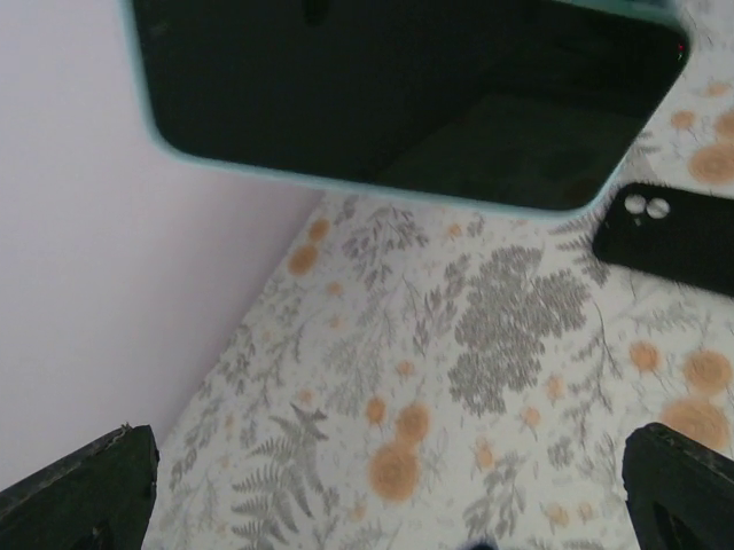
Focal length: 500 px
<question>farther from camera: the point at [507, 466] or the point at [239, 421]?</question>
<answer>the point at [239, 421]</answer>
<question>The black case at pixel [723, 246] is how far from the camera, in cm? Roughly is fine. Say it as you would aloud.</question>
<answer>thirty-six centimetres</answer>
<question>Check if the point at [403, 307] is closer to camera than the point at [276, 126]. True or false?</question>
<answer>false</answer>
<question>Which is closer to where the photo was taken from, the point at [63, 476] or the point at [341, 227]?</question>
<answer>the point at [63, 476]</answer>
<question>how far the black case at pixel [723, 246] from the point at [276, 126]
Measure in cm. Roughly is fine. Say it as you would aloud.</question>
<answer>thirty-six centimetres</answer>
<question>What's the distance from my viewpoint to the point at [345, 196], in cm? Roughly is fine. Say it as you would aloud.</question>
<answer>fifty-nine centimetres</answer>
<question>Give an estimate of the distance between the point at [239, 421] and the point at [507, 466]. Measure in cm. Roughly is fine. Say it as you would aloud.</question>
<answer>twenty-eight centimetres</answer>
